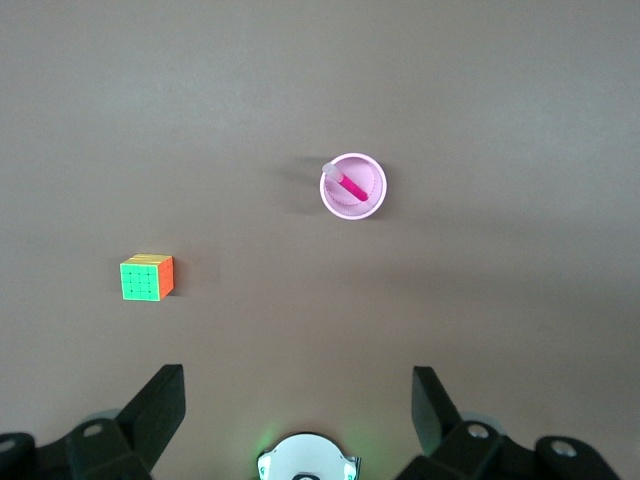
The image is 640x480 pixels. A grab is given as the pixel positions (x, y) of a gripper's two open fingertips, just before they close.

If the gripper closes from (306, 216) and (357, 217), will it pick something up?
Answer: No

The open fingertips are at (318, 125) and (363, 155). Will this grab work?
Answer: No

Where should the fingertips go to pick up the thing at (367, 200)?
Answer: [[333, 217], [336, 152]]

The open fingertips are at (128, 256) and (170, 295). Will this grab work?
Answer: Yes

